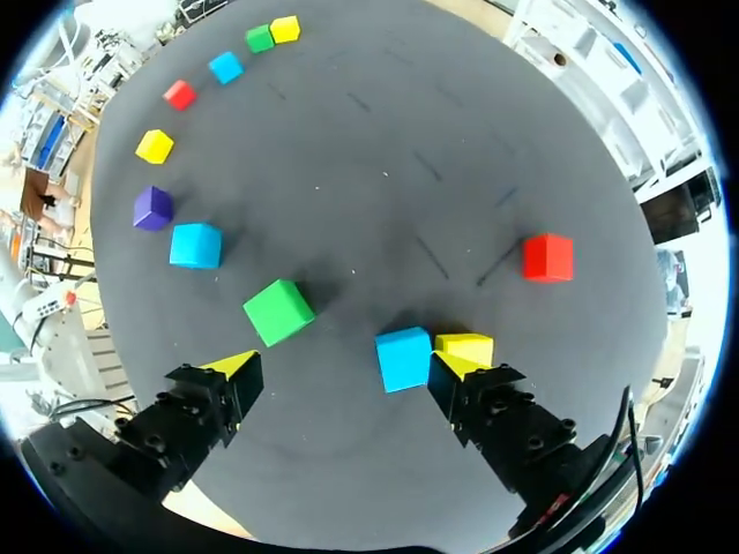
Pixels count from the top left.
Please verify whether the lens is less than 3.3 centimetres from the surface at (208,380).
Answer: No
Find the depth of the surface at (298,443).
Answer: Roughly 15.3 centimetres
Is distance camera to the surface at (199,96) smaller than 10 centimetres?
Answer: No
